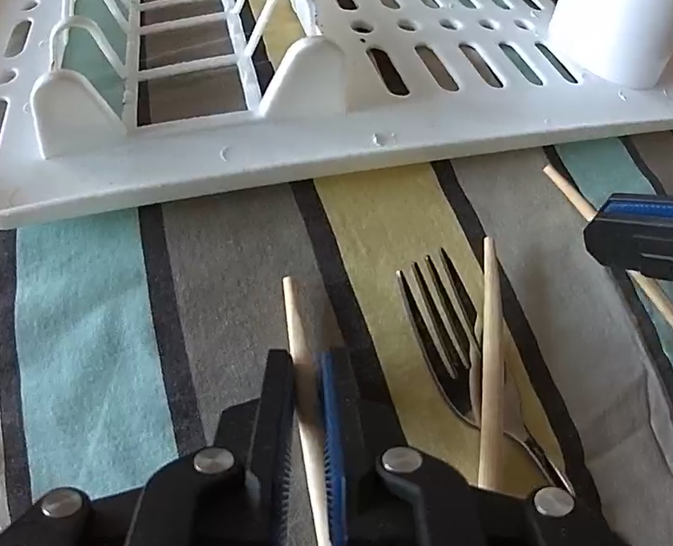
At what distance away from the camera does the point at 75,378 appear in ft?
0.401

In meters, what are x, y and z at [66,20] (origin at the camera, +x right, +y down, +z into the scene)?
(-0.093, -0.087, 0.136)

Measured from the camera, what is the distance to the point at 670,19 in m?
0.165

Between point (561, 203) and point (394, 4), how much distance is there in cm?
12.8

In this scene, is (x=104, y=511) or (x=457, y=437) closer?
(x=104, y=511)

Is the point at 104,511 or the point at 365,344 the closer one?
the point at 104,511

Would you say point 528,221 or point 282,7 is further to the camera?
point 282,7

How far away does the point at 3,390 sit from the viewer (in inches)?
4.58

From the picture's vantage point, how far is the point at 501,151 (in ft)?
0.560

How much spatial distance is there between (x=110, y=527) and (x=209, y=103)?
0.146 metres

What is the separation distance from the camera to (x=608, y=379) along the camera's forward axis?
14.3 cm

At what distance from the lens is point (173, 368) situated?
12.8 centimetres

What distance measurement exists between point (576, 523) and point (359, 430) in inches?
1.82

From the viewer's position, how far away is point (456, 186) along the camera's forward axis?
171 millimetres

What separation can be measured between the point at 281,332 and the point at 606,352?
0.107m

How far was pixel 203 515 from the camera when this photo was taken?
2.87 inches

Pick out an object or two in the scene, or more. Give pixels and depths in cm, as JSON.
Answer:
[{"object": "wooden chopstick", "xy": [296, 317], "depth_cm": 13.5}, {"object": "metal fork", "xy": [439, 335], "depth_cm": 14.3}, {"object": "white utensil cup", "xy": [619, 14], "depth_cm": 17.3}, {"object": "loose chopstick", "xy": [488, 350], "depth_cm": 13.8}, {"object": "white plastic drying rack", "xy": [230, 159], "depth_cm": 14.9}]

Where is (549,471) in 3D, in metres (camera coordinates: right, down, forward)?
(0.063, 0.059, 0.127)
